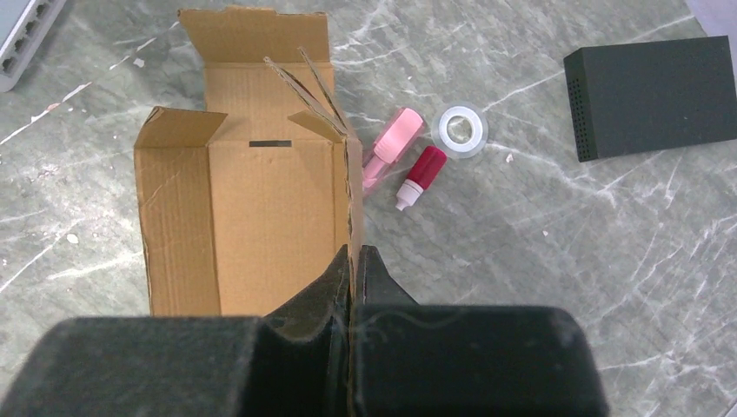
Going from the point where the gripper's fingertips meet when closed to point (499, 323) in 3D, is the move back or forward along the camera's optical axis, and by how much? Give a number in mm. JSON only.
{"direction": "back", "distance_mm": 116}

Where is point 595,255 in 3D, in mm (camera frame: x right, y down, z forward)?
(209, 46, 354)

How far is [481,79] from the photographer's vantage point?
33.8 centimetres

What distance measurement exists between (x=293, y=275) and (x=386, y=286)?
0.20 m

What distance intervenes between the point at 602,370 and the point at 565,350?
15.94 inches

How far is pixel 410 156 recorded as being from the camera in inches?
12.78

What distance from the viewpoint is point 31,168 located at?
0.28 meters

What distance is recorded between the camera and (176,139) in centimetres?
23.7

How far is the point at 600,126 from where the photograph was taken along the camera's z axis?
32.9cm

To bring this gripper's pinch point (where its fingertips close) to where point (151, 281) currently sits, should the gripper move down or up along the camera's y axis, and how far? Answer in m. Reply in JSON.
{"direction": "down", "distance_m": 0.028}

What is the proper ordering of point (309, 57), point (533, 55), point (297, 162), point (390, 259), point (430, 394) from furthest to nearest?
point (533, 55), point (390, 259), point (297, 162), point (309, 57), point (430, 394)

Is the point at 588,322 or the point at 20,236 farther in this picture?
the point at 588,322

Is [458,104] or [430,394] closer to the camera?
[430,394]

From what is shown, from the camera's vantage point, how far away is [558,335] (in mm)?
33

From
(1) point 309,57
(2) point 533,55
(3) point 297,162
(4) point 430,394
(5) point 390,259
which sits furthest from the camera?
(2) point 533,55

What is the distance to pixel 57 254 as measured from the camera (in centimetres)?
27.7

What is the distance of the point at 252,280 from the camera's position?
281mm

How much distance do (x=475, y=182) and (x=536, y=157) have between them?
0.06 meters

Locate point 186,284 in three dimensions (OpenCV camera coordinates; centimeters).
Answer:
(-12.9, 5.3, 25.7)

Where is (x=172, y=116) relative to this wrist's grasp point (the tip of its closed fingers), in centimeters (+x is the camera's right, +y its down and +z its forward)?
(-11.2, -7.1, 6.8)

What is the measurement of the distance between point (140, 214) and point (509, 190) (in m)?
0.29

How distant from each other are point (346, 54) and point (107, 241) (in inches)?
9.39

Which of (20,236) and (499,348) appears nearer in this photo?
(499,348)

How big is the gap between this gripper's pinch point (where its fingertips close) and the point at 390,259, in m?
0.17

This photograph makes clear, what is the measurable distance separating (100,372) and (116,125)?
318 mm

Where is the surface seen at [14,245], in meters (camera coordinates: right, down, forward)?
(-0.263, 0.028, 0.272)

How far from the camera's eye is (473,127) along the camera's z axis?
0.33 m
